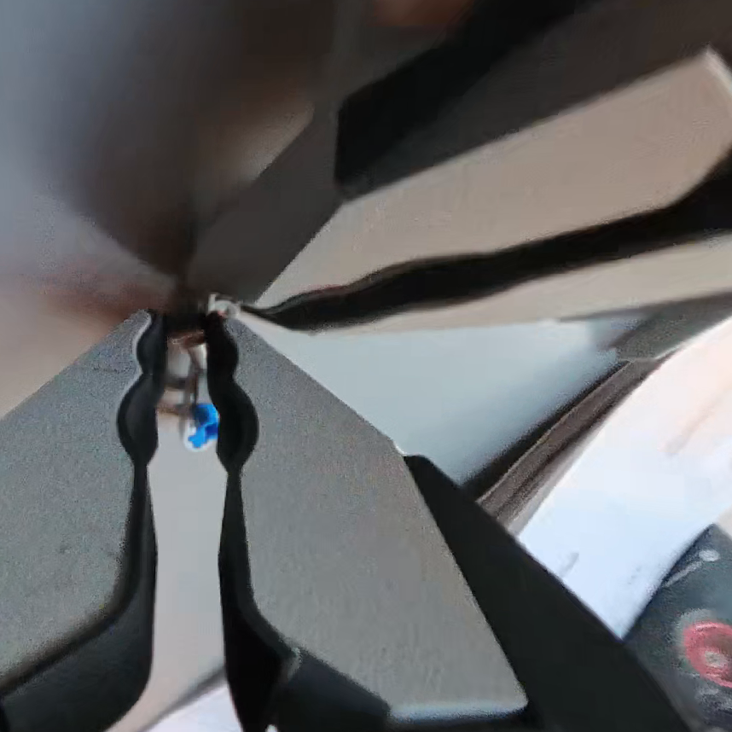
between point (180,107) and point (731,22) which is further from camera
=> point (180,107)
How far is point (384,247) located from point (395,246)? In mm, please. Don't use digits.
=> two millimetres
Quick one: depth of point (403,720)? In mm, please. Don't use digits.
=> sixty-five millimetres
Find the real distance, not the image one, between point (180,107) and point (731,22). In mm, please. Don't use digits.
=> ninety-two millimetres
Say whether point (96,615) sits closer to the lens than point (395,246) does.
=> yes
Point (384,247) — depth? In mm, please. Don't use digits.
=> one hundred ten millimetres
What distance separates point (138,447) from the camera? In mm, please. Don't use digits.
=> ninety-nine millimetres
